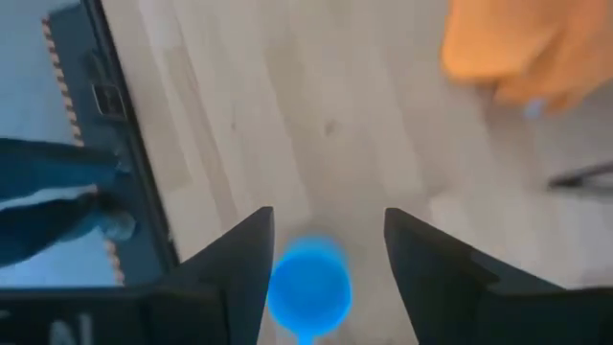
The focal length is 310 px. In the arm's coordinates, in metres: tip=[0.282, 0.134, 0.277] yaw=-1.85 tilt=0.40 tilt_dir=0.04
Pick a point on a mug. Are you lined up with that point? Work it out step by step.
Mug: pixel (308, 287)
Where the gripper would land: (345, 192)
Gap right in the image ≈ -0.038 m
Gap up in the image ≈ -0.097 m
Image right, in the arm's axes = (cos(yaw), sin(yaw)) = (cos(-1.85), sin(-1.85)) = (-0.276, -0.961)
Image up, in the arm's axes = (-sin(yaw), cos(yaw)) = (0.961, -0.276)
Move = gap right * image right + gap up * image up = -0.038 * (-0.276, -0.961) + (-0.097) * (0.961, -0.276) = (-0.083, 0.063) m
New position = tip + move = (0.282, 0.134) + (-0.083, 0.063) = (0.199, 0.197) m
Distance to move = sqrt((-0.083)^2 + 0.063^2) = 0.104 m
Lined up (within 0.02 m)? 0.104 >= 0.02, so no
